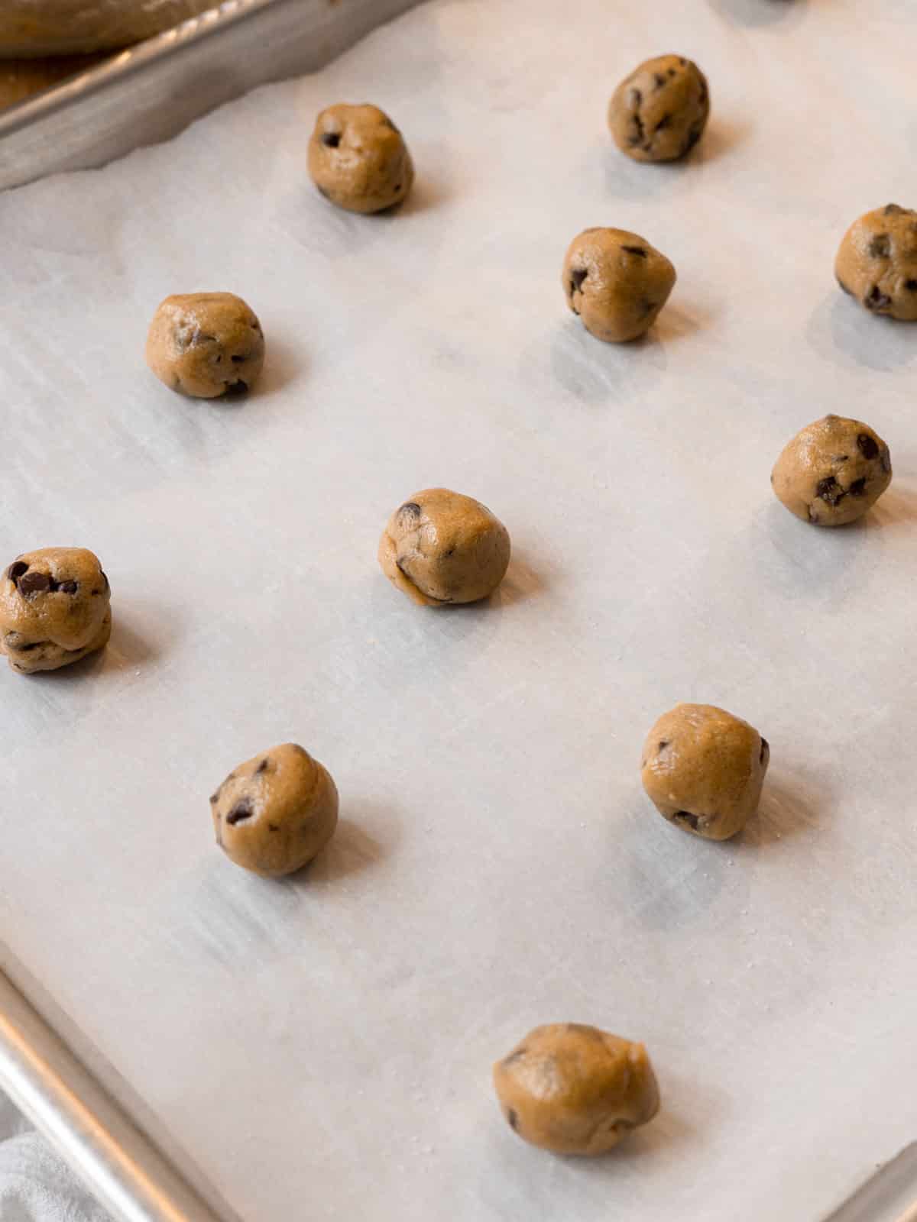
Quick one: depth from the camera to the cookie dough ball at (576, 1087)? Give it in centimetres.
53.5 centimetres.
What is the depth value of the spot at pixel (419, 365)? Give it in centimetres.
71.2 centimetres.
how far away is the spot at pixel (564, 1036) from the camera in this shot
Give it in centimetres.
54.6 centimetres.
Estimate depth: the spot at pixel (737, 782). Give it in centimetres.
59.3 centimetres.
